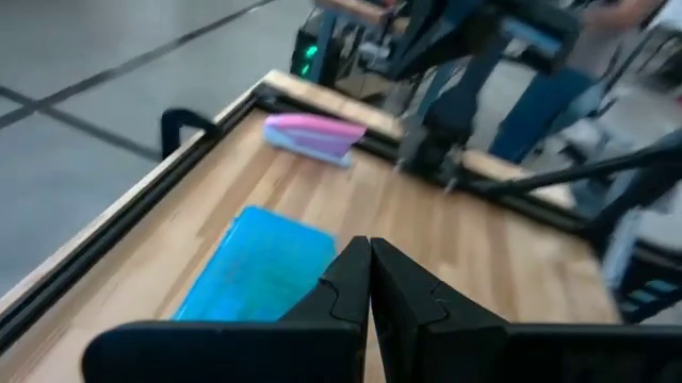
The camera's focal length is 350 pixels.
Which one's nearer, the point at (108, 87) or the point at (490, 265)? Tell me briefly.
That's the point at (490, 265).
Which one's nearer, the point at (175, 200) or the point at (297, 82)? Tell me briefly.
That's the point at (175, 200).
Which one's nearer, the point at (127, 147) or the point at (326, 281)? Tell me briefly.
That's the point at (326, 281).
